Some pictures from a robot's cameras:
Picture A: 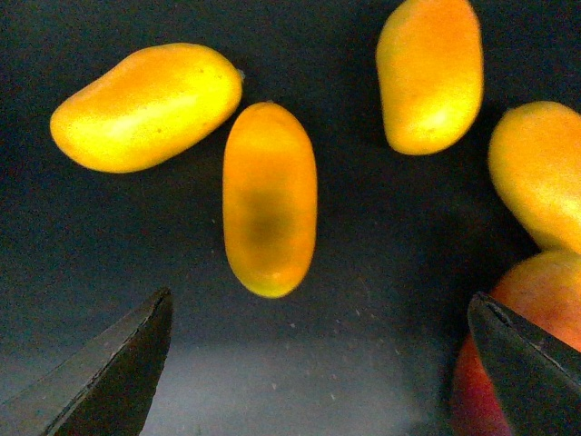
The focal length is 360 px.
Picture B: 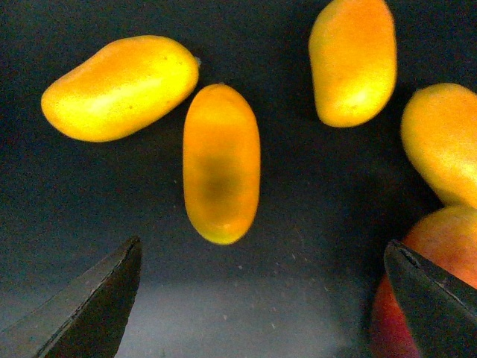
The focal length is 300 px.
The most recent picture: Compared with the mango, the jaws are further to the right in the image.
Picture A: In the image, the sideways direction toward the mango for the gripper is left.
